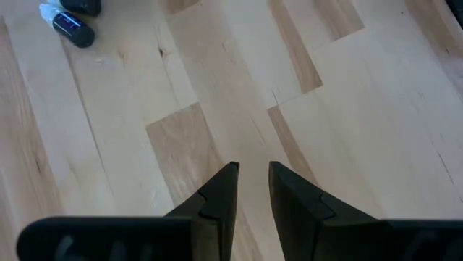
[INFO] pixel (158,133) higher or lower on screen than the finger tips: higher
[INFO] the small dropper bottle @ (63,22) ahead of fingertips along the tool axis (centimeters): 9.9
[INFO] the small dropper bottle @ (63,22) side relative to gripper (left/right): left
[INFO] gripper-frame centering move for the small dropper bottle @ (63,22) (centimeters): 14.1 left / 7.4 up
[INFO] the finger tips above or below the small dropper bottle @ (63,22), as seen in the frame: below
